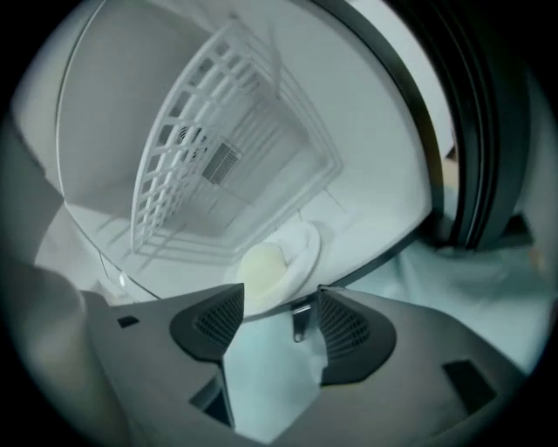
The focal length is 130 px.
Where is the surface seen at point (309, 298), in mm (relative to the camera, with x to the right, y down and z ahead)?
(34, 85, 132)

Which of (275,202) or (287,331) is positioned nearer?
(287,331)

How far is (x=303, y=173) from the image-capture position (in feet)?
0.819

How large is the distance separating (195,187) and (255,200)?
0.144m

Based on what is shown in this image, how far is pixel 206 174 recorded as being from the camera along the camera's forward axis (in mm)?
253

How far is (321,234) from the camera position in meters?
0.154

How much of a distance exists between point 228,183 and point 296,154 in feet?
0.497

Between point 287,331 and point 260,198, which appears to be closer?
point 287,331

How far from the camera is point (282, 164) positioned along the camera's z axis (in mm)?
243

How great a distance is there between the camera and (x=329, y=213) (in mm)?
163

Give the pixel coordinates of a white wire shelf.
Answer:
(219,158)

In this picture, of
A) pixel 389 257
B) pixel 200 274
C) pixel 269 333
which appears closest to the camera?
pixel 389 257

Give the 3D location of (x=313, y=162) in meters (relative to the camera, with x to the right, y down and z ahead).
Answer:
(0.066, -0.113, 0.238)

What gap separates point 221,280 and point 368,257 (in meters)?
0.287

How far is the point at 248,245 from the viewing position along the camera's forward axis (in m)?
0.315

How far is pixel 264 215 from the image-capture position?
0.299 metres

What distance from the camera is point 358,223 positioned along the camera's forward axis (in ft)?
0.390

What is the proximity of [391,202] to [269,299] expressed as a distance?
0.554 feet

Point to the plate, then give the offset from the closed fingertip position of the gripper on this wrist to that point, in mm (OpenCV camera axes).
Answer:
[284,258], offset (15, -2, 71)
